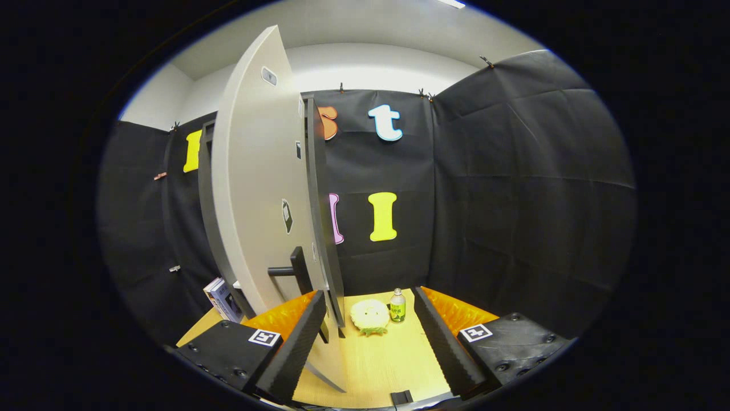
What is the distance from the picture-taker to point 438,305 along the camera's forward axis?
0.356 feet

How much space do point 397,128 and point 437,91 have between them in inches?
22.16

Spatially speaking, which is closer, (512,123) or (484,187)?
(512,123)

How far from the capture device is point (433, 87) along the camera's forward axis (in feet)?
3.403

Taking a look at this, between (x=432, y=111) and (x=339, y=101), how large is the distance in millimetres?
619

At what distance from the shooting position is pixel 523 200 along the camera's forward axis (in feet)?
1.916

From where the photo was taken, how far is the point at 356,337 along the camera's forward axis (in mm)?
592

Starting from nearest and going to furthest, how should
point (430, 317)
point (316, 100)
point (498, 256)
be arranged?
point (430, 317) < point (498, 256) < point (316, 100)

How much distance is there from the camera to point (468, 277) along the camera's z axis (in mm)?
925

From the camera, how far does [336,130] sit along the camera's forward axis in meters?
0.986

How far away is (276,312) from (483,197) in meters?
0.965

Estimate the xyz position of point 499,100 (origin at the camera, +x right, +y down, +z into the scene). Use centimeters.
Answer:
(60.4, -59.3, 54.1)

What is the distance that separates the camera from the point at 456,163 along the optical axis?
3.122 feet

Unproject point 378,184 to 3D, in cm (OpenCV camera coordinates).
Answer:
(5.6, -19.4, 108.4)

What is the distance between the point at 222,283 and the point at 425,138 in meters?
1.458

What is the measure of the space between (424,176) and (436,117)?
0.473 metres

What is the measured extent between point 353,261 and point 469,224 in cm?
73.6

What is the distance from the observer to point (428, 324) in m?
0.097

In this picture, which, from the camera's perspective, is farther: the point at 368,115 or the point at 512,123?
the point at 368,115

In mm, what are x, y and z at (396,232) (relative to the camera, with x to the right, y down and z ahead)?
(172, 140, 1144)

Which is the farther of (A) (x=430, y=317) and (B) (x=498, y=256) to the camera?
(B) (x=498, y=256)

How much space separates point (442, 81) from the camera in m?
1.038

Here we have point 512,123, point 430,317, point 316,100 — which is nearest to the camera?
point 430,317
